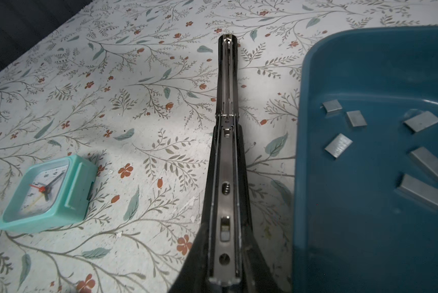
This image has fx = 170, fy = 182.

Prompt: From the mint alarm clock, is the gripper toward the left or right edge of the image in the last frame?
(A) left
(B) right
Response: B

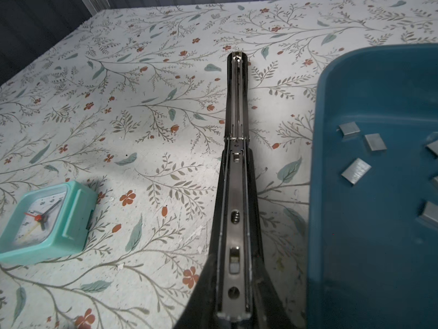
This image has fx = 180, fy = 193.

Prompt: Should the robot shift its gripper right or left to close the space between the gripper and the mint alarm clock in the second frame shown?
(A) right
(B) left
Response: B

